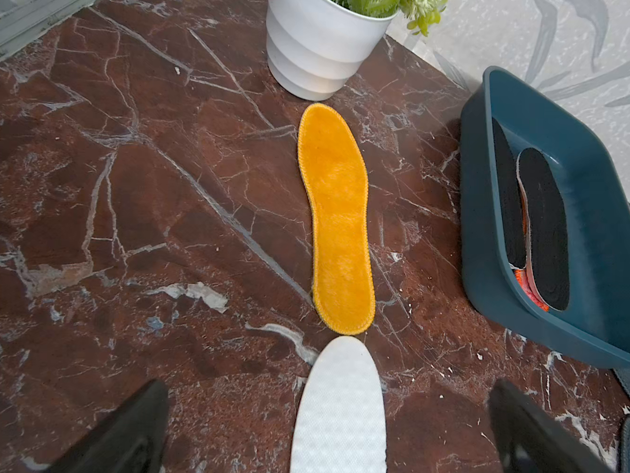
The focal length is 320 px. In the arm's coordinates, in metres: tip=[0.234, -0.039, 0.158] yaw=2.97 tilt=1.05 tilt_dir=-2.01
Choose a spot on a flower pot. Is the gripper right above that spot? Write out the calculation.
Flower pot: at (322, 38)
Where the gripper would land: (237, 407)
Error right in the image ≈ 0.021 m
Error up in the image ≈ 0.274 m
Image right, in the arm's axes = (cos(yaw), sin(yaw)) = (cos(2.97), sin(2.97)) = (-0.985, 0.171)
Image up, in the arm's axes = (-sin(yaw), cos(yaw)) = (-0.171, -0.985)
Move = error right * image right + error up * image up = 0.021 * (-0.985, 0.171) + 0.274 * (-0.171, -0.985) = (-0.068, -0.266) m
Target = tip + move = (0.234, -0.039) + (-0.068, -0.266) = (0.166, -0.305) m
Distance to move = sqrt((-0.068)^2 + (-0.266)^2) = 0.275 m
Lined up (within 0.02 m)? 0.275 >= 0.02, so no
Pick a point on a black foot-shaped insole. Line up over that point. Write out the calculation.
Black foot-shaped insole: at (510, 199)
Where the gripper would land: (237, 407)
Error right in the image ≈ 0.297 m
Error up in the image ≈ 0.211 m
Image right, in the arm's axes = (cos(yaw), sin(yaw)) = (cos(2.97), sin(2.97)) = (-0.985, 0.171)
Image up, in the arm's axes = (-sin(yaw), cos(yaw)) = (-0.171, -0.985)
Move = error right * image right + error up * image up = 0.297 * (-0.985, 0.171) + 0.211 * (-0.171, -0.985) = (-0.329, -0.157) m
Target = tip + move = (0.234, -0.039) + (-0.329, -0.157) = (-0.095, -0.196) m
Distance to move = sqrt((-0.329)^2 + (-0.157)^2) = 0.365 m
Already lined up (within 0.02 m)? 0.365 >= 0.02, so no
